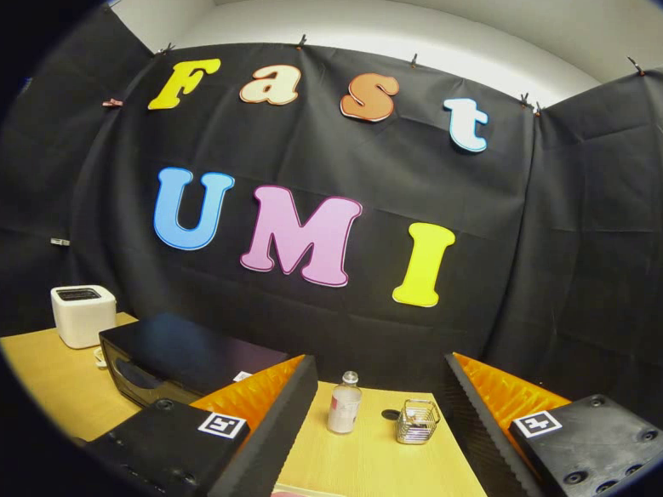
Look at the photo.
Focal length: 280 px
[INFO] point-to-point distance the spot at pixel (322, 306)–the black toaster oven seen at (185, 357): 0.523 m
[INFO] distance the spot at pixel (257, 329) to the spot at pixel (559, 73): 1.977 m
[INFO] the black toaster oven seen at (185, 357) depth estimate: 0.434 m
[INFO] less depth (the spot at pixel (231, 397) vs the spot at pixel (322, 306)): The spot at pixel (231, 397)
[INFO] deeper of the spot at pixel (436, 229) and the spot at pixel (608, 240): The spot at pixel (436, 229)
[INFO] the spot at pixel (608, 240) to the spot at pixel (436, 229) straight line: 0.567 m
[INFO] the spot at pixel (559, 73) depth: 0.783 m
